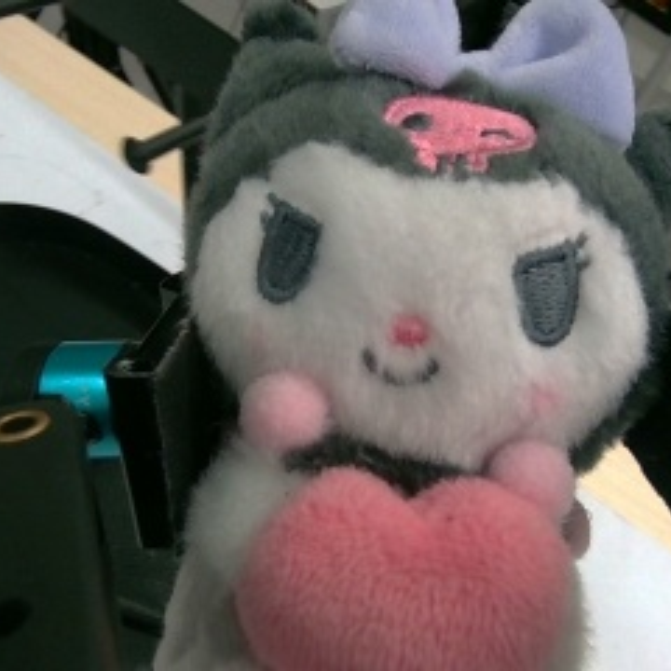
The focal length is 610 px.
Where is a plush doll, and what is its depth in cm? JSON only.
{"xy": [431, 205], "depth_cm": 7.1}
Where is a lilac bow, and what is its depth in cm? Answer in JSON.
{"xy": [554, 60], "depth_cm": 8.0}
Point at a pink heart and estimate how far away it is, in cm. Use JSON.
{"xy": [392, 582], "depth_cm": 5.7}
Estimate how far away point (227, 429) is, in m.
0.08
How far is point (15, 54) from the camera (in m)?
0.44
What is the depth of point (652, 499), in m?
0.33
